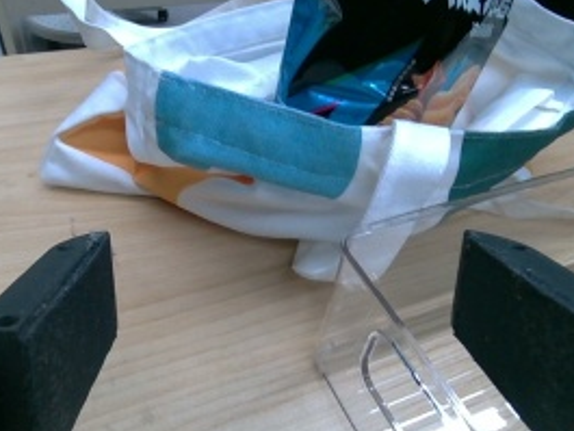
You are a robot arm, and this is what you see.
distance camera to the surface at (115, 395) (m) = 0.198
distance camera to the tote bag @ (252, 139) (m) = 0.198
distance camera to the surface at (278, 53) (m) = 0.380
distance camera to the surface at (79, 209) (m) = 0.285
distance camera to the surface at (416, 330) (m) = 0.247
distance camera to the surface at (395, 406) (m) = 0.214
